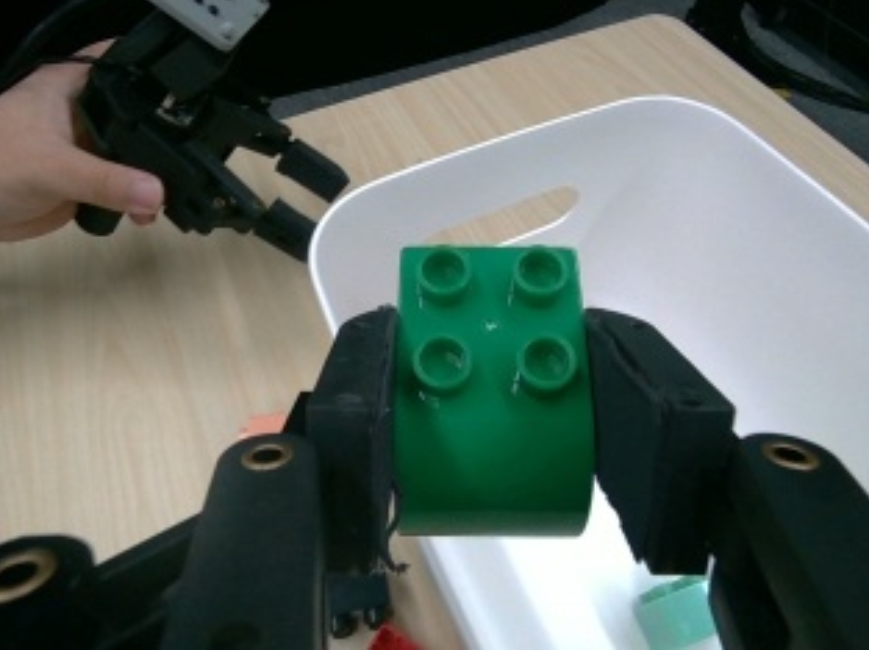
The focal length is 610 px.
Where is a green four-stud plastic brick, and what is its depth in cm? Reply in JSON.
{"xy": [490, 401], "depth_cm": 9.4}
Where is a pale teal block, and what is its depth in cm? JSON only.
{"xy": [667, 609], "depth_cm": 24.3}
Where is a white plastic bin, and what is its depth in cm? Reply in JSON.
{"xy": [823, 262], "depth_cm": 22.7}
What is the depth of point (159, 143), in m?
0.273
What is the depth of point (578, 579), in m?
0.277
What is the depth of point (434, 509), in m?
0.094
